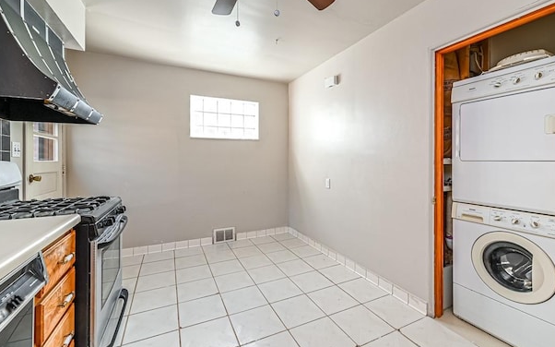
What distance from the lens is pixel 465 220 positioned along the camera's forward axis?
189 cm

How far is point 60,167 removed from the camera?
113 inches

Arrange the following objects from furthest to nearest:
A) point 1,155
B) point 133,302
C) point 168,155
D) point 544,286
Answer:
point 168,155, point 133,302, point 1,155, point 544,286

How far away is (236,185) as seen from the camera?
12.7 feet

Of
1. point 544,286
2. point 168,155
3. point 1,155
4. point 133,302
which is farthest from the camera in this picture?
point 168,155

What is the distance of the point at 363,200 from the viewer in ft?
8.70

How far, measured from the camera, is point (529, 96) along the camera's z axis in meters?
1.52

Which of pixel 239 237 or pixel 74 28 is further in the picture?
pixel 239 237

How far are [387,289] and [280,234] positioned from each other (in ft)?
6.69

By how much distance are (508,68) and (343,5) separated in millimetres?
1279

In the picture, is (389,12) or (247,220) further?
(247,220)

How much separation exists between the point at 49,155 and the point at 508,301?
4135 mm

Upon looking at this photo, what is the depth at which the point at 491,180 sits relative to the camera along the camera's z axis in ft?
5.66

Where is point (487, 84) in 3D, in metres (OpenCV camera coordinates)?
(1.49, -0.63, 1.74)

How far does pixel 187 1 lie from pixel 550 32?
9.49 ft

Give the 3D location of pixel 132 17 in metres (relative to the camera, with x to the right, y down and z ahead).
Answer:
(-1.30, -1.40, 2.29)

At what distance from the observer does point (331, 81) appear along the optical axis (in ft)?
9.98

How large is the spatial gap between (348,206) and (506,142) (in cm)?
154

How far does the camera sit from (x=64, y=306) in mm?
1269

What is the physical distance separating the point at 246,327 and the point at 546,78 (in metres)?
2.53

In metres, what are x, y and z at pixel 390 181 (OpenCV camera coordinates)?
(1.05, 0.07, 2.31)

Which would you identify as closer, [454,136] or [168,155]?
[454,136]

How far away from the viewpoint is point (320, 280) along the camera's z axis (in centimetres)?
261
